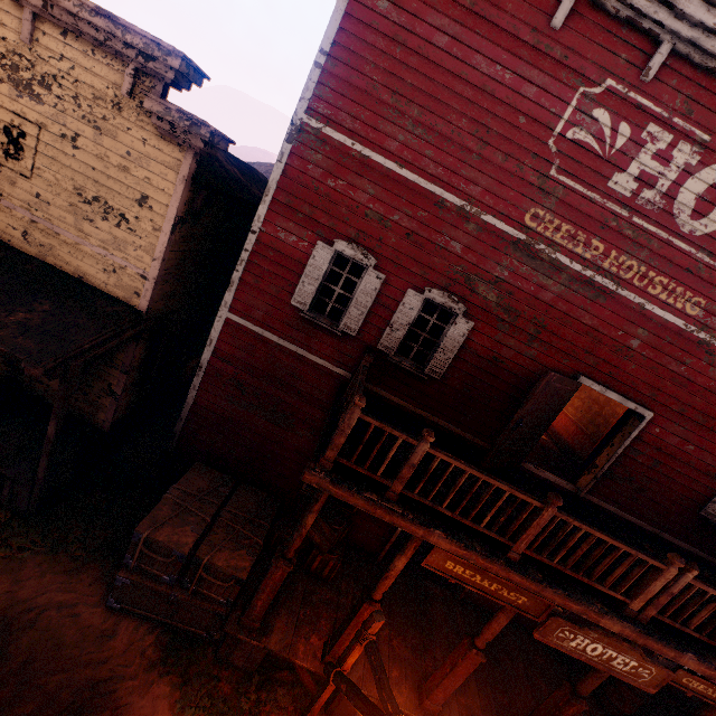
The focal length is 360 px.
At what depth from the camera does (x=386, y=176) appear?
21.6 ft

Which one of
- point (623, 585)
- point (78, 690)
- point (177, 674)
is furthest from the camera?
point (177, 674)

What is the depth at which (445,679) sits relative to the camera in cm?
626

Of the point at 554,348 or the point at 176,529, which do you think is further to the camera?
the point at 554,348

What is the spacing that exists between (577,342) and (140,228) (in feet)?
29.5

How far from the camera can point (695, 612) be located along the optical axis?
237 inches

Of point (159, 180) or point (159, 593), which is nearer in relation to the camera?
point (159, 593)

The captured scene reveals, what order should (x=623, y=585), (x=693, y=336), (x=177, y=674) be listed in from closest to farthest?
(x=623, y=585) < (x=177, y=674) < (x=693, y=336)

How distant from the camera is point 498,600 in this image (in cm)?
507

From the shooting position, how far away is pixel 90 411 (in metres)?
8.47

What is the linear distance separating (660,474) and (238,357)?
9536 millimetres

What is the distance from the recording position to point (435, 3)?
579cm

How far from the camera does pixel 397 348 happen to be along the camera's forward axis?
7.57m

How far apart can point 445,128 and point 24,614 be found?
10.8 m

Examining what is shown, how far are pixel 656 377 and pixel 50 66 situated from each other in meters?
12.8

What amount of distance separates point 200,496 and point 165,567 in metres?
1.29

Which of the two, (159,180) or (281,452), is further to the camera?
(281,452)

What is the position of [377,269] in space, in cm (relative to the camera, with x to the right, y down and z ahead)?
(39, -175, 706)

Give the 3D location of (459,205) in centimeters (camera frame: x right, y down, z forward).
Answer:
(186, -281, 659)

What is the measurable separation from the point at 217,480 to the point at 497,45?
966 cm

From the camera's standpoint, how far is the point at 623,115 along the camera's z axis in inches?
236

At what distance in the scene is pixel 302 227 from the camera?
274 inches

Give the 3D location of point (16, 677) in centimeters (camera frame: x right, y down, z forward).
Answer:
(-500, 468, 524)
